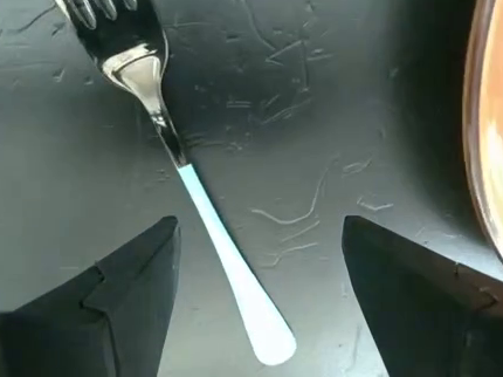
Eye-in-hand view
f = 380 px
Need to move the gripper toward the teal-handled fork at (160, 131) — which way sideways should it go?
left
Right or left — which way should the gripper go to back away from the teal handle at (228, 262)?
right
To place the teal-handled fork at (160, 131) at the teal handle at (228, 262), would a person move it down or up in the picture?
down
